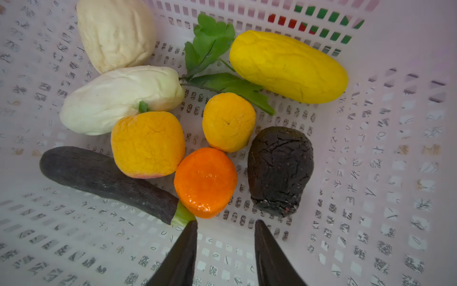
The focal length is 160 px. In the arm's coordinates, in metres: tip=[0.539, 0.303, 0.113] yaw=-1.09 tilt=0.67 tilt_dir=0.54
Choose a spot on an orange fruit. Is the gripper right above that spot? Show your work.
Orange fruit: pixel (205, 176)
Going straight down, the gripper lands at: (226, 210)
Gap right in the picture ≈ -0.017 m
Gap up in the picture ≈ 0.029 m
Picture right, in the arm's axes = (cos(yaw), sin(yaw)) = (cos(-1.09), sin(-1.09)) = (0.462, -0.887)
Picture up, in the arm's axes = (-sin(yaw), cos(yaw)) = (0.887, 0.462)
Move = gap right * picture right + gap up * picture up = -0.017 * (0.462, -0.887) + 0.029 * (0.887, 0.462) = (0.018, 0.028) m
Goal = tip + move = (0.539, 0.303) + (0.018, 0.028) = (0.557, 0.331) m
Length of the move = sqrt(0.018^2 + 0.028^2) = 0.033 m
Lined up (within 0.02 m)? 0.033 >= 0.02, so no
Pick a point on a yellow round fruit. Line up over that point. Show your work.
Yellow round fruit: pixel (229, 113)
Going straight down, the gripper lands at: (226, 210)
Gap right in the picture ≈ 0.004 m
Gap up in the picture ≈ 0.078 m
Picture right, in the arm's axes = (cos(yaw), sin(yaw)) = (cos(-1.09), sin(-1.09)) = (0.462, -0.887)
Picture up, in the arm's axes = (-sin(yaw), cos(yaw)) = (0.887, 0.462)
Move = gap right * picture right + gap up * picture up = 0.004 * (0.462, -0.887) + 0.078 * (0.887, 0.462) = (0.071, 0.032) m
Goal = tip + move = (0.539, 0.303) + (0.071, 0.032) = (0.610, 0.335) m
Length of the move = sqrt(0.071^2 + 0.032^2) = 0.078 m
Already lined up (within 0.02 m)? 0.078 >= 0.02, so no
